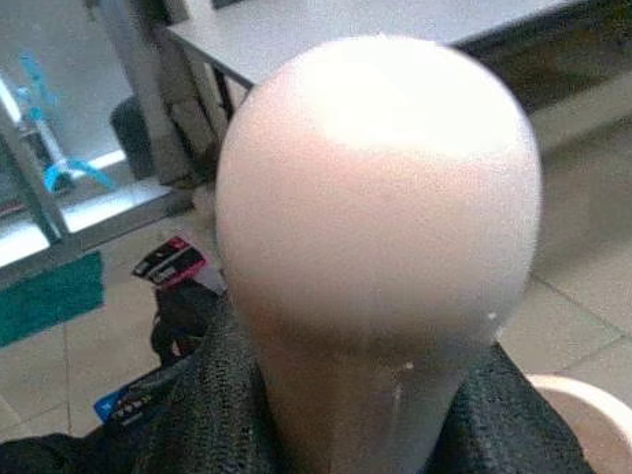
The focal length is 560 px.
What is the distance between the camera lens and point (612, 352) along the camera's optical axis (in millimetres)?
950

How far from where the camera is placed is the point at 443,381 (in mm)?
57

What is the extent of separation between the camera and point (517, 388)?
6.6cm

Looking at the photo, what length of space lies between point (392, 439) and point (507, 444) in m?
0.01

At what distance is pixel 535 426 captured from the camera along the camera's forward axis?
0.203 ft

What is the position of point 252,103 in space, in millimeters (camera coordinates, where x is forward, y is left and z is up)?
(65, 7, 15)

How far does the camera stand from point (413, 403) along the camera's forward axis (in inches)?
2.23

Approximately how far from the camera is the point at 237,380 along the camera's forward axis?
0.212ft

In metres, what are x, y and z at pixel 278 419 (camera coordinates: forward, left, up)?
(0.062, 0.004, -0.021)

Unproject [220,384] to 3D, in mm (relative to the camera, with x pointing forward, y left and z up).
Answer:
(64, 11, -17)

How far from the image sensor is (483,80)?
63mm

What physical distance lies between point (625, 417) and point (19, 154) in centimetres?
152.9

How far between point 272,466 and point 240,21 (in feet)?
2.97

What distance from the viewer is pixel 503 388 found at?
6.5 centimetres

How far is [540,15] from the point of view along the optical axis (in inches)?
21.75
